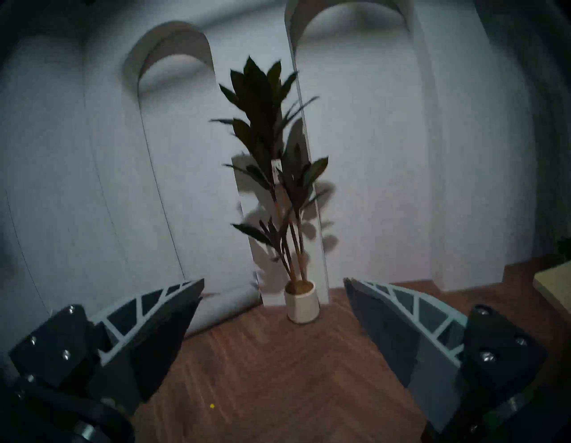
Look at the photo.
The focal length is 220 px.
Which one is closer up, the point at (399, 63) or the point at (201, 61)? Answer in a sentence. -> That would be the point at (399, 63).
